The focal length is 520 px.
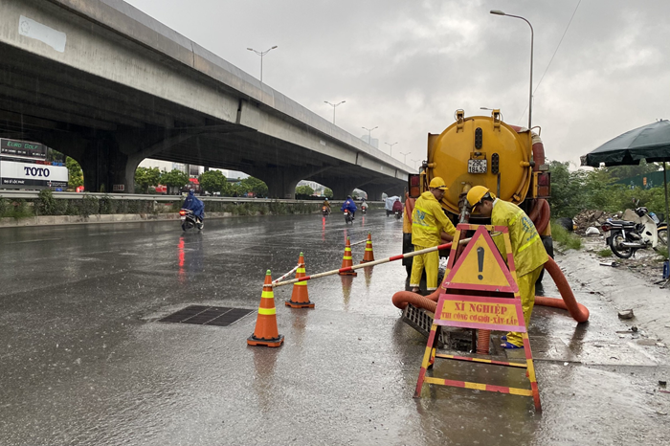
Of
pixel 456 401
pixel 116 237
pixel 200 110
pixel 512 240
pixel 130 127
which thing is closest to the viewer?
pixel 456 401

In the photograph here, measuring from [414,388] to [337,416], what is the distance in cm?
85

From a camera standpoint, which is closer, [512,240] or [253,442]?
[253,442]

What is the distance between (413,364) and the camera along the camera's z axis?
470 centimetres

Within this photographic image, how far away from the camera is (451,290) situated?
4.53m

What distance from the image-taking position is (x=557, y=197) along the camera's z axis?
2192cm

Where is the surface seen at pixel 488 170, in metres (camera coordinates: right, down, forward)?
(2.45, -0.83, 8.23)

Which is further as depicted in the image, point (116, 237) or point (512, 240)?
point (116, 237)

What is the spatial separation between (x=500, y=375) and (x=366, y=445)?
1.76 metres

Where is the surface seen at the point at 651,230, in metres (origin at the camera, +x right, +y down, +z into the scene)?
(6.92, 0.16, 11.27)

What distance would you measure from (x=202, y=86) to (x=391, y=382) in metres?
25.1

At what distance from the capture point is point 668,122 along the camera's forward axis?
26.9 ft

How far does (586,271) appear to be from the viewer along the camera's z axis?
35.3ft

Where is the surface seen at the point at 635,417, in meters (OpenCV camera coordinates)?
(2.11, 1.37, 3.62)

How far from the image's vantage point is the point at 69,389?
3943 millimetres

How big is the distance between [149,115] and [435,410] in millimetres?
29940

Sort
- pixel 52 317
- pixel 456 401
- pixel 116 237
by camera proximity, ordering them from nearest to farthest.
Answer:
pixel 456 401
pixel 52 317
pixel 116 237

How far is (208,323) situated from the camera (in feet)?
19.8

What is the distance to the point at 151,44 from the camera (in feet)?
68.4

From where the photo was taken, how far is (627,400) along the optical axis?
394cm

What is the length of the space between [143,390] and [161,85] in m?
22.0

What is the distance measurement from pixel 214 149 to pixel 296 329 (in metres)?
42.9

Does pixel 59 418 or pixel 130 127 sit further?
pixel 130 127
